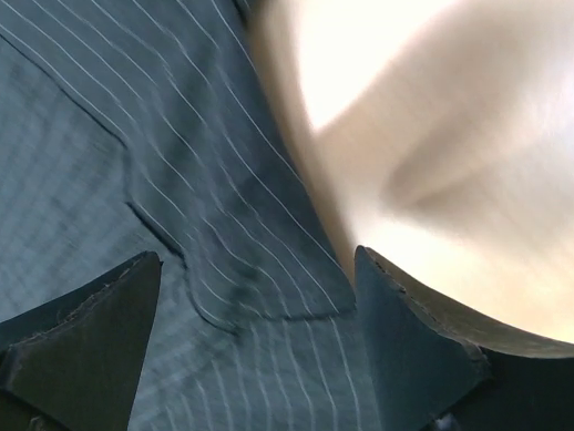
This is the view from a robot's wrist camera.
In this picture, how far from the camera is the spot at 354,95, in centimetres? From where the picture was taken, the spot at 354,95 is about 15.5cm away.
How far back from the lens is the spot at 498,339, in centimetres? The distance between the lens and the spot at 498,339 is 7.4cm.
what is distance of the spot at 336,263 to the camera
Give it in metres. Measured from the camera, the spot at 336,263 is 0.187m away.
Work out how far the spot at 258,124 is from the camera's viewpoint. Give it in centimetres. The spot at 258,124 lies at roughly 16.9cm from the camera.
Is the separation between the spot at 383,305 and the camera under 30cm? yes
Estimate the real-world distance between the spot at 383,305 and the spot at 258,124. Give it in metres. The vector from the spot at 383,305 to the spot at 258,124 has a length of 0.088m.
